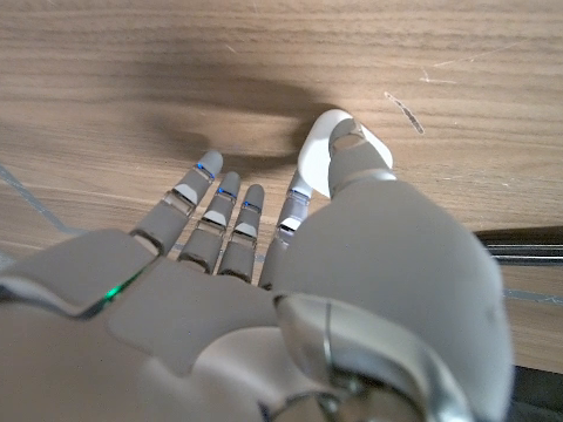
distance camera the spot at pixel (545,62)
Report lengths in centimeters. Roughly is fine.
About 14 centimeters
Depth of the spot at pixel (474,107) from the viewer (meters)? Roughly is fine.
About 0.16 meters
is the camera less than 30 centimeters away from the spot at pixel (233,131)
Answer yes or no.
Yes
